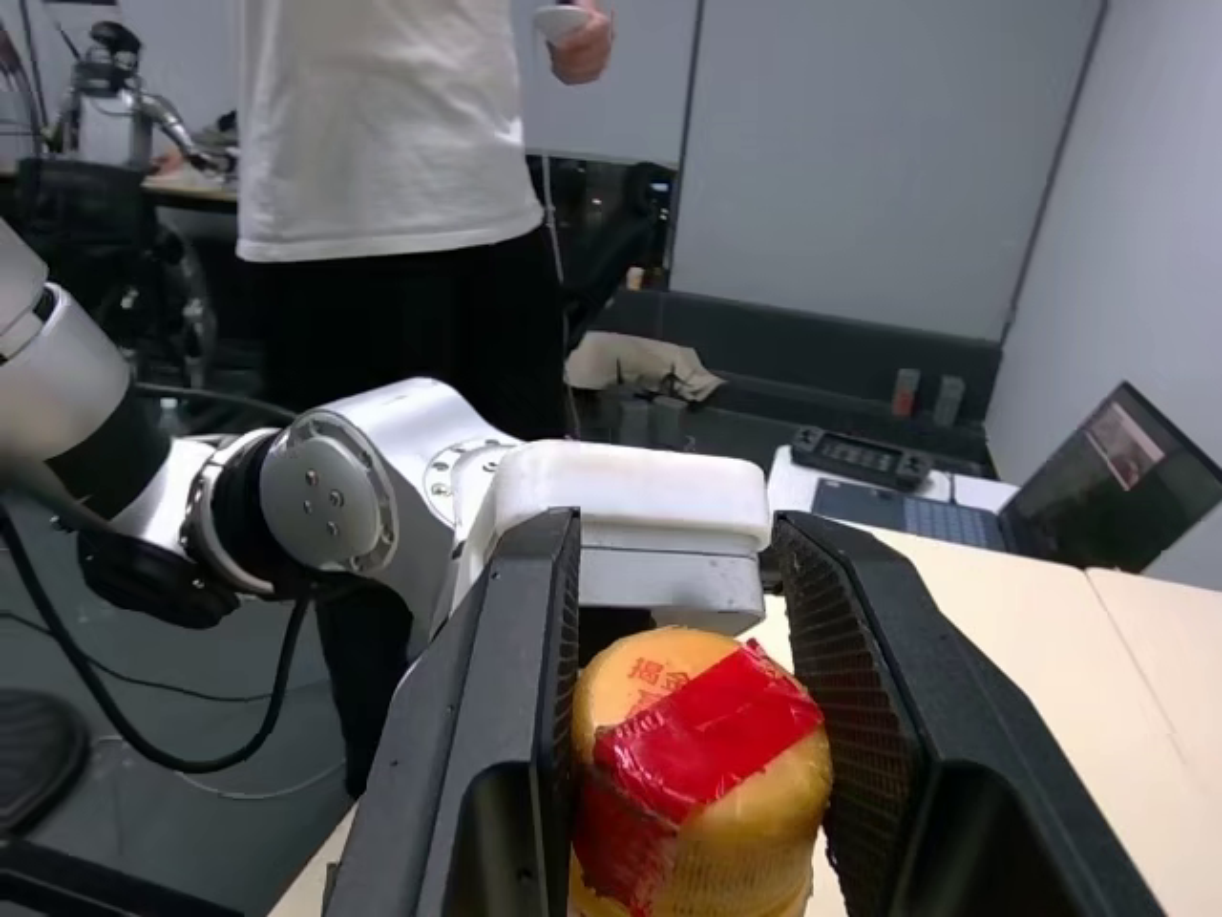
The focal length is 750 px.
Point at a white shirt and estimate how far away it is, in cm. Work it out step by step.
Position in the image: (379, 113)
Opposite edges: (241, 130), (522, 130)
Apparent size = 522 - 241 = 281 px
True size ~ 29.7 cm
Distance from the camera = focal length * true size / apparent size = 750 * 29.7 / 281 = 79.3 cm
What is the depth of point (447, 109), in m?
0.793
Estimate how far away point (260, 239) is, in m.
0.801
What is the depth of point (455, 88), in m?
0.790
